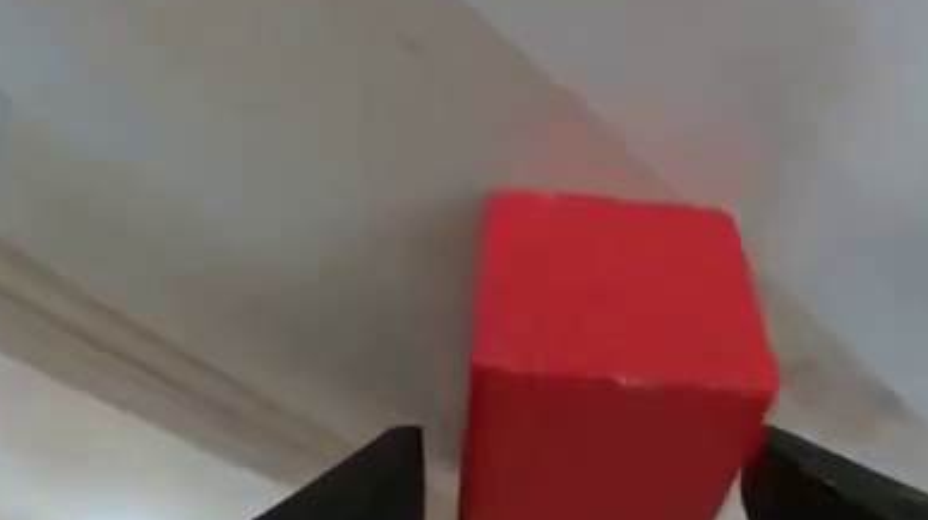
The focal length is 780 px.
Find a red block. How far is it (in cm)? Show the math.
Position in the image: (610, 420)
Edges: (469, 416), (763, 438)
Span in pixels = √((763 - 469)² + (438 - 416)²) = 295 px
Actual span ≈ 3.2 cm
Distance = focal length · actual span / span in pixels = 780 · 3.2 / 295 = 8.5 cm
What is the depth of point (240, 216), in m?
0.10
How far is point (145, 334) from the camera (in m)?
0.11
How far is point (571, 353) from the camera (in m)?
0.08
